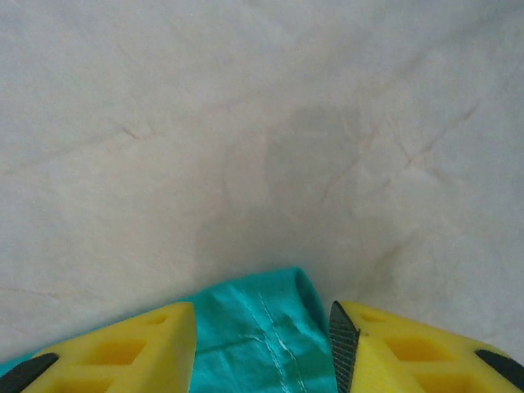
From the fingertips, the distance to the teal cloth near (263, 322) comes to 1.3 centimeters.
